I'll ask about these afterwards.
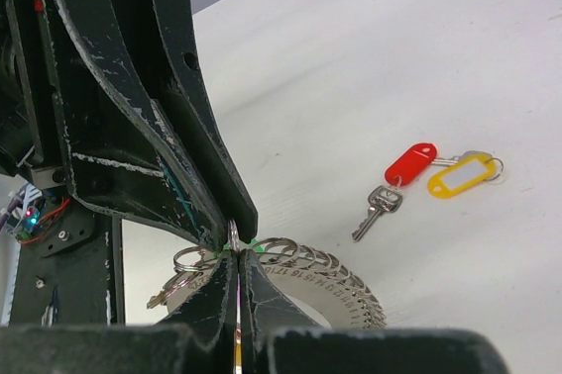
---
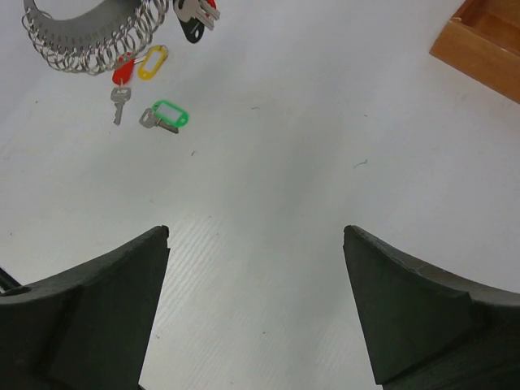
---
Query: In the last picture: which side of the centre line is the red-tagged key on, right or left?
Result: left
